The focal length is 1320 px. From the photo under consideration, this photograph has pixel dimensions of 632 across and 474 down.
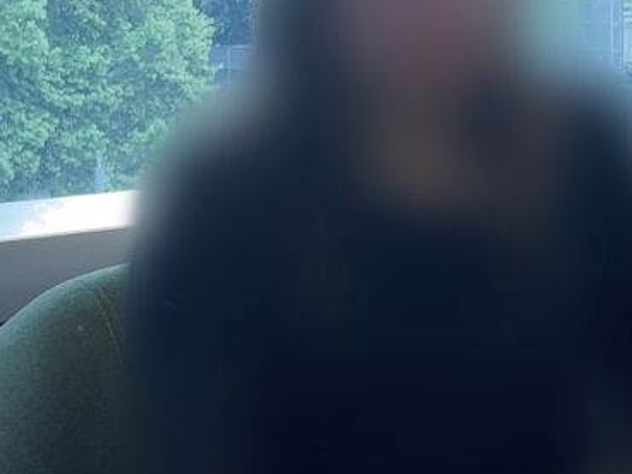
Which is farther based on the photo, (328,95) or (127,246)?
(127,246)

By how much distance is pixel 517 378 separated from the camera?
115 centimetres

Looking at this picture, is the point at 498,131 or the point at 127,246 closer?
the point at 498,131

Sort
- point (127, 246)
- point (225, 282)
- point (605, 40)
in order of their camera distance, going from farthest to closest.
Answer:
point (605, 40), point (127, 246), point (225, 282)

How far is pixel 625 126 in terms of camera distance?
1212 mm

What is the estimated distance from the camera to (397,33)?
1.17 metres

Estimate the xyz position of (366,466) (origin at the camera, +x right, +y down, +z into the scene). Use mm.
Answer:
(43, 192, 1114)

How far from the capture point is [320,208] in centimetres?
113

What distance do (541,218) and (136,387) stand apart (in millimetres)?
397

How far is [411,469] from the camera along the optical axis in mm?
1120

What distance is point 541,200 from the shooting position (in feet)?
3.91

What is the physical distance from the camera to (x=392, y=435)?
3.67ft

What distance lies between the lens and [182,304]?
115 centimetres

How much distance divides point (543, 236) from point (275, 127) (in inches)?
10.2

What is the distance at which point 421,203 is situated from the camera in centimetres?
115

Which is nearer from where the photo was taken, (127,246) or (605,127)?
(605,127)

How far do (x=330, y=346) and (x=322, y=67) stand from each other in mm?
246

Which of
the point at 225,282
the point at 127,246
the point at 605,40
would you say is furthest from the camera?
the point at 605,40

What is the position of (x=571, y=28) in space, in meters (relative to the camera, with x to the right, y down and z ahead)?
(0.28, -0.23, 1.43)

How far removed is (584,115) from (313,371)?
35 centimetres

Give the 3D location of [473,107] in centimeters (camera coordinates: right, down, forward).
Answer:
(14, -12, 120)

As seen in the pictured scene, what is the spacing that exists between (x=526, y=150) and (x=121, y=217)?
2.22 ft

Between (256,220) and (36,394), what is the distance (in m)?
0.26
